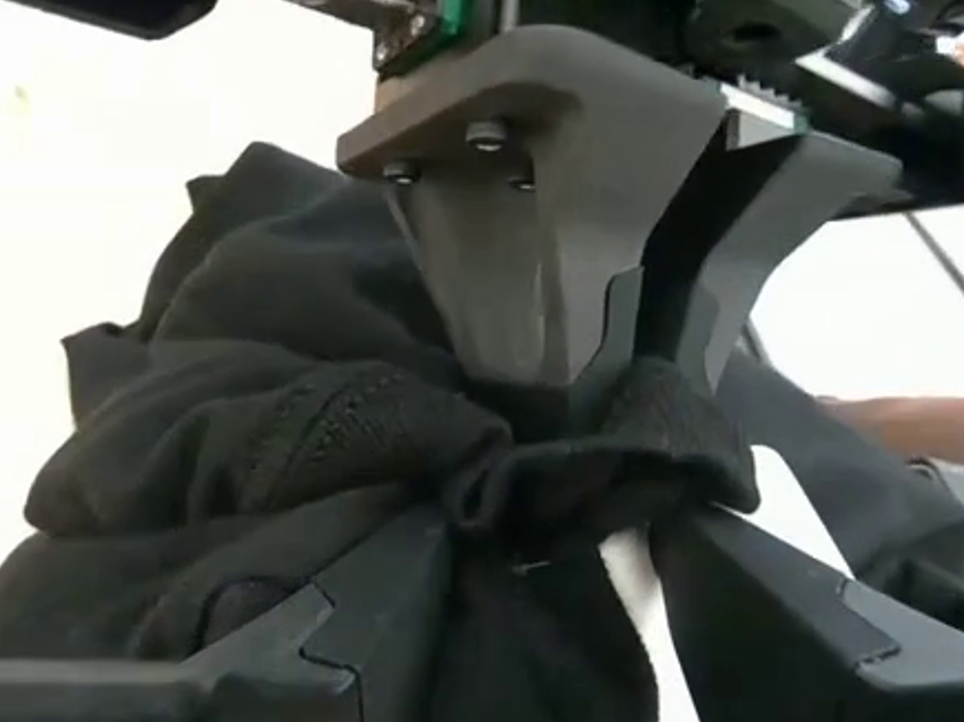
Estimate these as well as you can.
[request] Fingertips to the black garment seen at (295, 479): how far? (Unit: centimeters) Roughly is fine. Spell it out.
[reply] Four centimetres.
